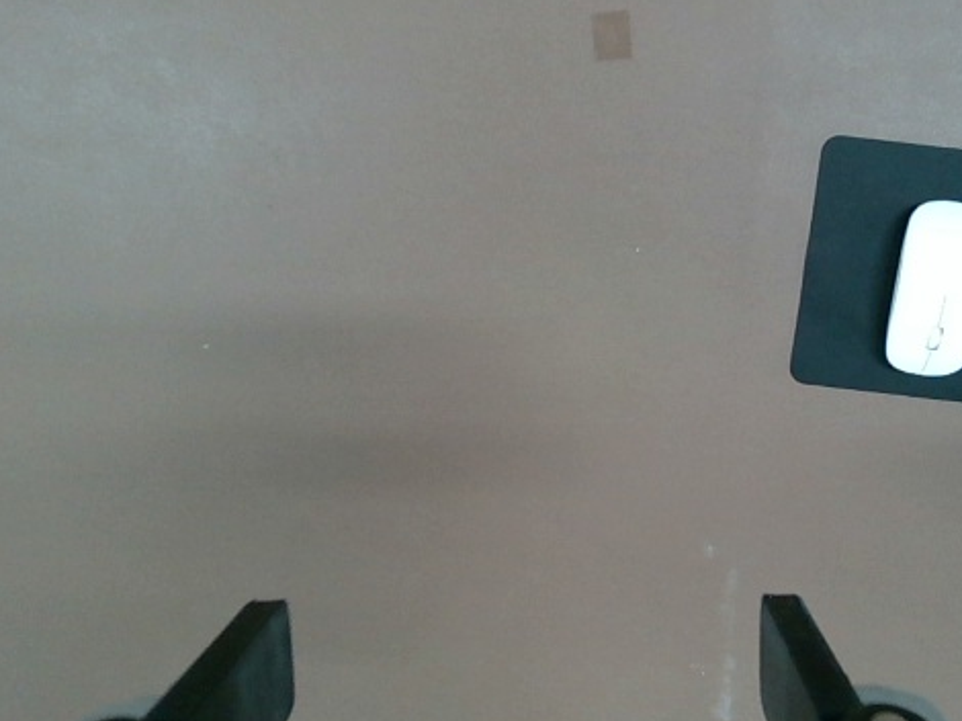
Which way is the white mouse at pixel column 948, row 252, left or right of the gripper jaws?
right

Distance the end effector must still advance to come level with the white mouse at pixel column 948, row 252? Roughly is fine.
roughly 33 cm

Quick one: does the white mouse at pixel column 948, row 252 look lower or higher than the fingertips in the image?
higher

